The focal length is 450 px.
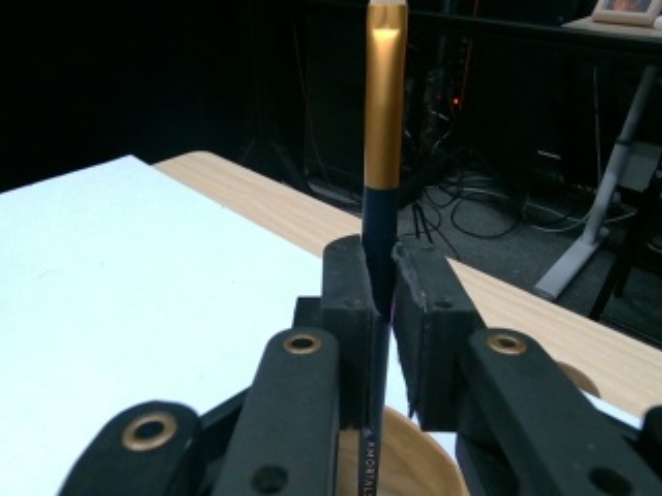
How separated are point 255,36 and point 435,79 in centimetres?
76.5

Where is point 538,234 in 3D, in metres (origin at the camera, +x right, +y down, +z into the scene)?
(0.754, -0.049, 1.610)

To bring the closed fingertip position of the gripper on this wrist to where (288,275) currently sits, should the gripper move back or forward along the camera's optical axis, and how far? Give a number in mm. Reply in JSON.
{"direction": "forward", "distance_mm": 262}

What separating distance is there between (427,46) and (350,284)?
1788mm

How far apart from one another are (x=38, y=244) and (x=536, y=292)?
126.4cm

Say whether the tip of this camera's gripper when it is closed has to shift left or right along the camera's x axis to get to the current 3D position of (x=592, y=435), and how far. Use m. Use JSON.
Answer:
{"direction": "right", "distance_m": 0.018}

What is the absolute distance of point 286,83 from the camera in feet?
4.802

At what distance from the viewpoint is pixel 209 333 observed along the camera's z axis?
1.051 feet

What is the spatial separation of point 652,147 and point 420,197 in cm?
81.7

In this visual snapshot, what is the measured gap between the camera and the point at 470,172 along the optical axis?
202.9 cm

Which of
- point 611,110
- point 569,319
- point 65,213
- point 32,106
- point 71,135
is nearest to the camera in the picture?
point 569,319

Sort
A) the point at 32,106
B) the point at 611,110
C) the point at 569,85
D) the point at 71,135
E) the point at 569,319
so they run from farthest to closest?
1. the point at 569,85
2. the point at 611,110
3. the point at 71,135
4. the point at 32,106
5. the point at 569,319

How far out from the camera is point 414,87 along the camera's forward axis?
5.507 feet

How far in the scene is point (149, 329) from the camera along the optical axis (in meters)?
0.325

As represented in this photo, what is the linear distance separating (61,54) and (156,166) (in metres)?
0.526

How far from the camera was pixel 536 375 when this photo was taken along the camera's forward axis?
0.199 feet

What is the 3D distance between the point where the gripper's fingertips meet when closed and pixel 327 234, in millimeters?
350

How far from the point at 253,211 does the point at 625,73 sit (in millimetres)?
1435

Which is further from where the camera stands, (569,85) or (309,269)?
(569,85)

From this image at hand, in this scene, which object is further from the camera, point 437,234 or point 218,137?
point 437,234

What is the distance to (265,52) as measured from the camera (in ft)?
4.447

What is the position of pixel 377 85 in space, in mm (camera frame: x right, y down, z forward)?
(8, -29, 79)

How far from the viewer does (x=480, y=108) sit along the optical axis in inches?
73.42

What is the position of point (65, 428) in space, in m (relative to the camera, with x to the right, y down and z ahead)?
(-0.152, 0.104, 0.259)

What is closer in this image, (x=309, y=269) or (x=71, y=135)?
(x=309, y=269)

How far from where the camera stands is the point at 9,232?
0.435 meters

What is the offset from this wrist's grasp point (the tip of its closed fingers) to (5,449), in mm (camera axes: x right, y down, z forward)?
(-190, 105, 138)
